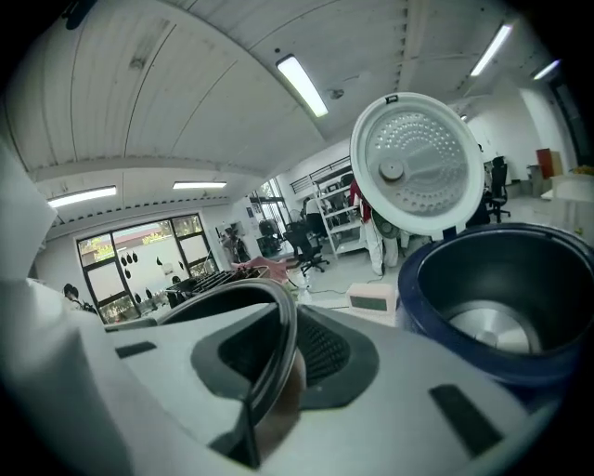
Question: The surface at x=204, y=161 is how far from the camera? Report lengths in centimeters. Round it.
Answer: 232 centimeters

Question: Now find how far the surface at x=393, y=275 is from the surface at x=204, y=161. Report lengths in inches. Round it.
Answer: 149 inches

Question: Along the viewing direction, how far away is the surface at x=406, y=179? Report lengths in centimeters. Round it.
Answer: 19 centimeters

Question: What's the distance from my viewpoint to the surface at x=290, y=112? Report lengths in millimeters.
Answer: 1870 millimeters

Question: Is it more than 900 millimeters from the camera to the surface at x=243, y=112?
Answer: yes

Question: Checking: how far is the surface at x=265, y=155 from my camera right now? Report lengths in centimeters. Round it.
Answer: 304 centimeters

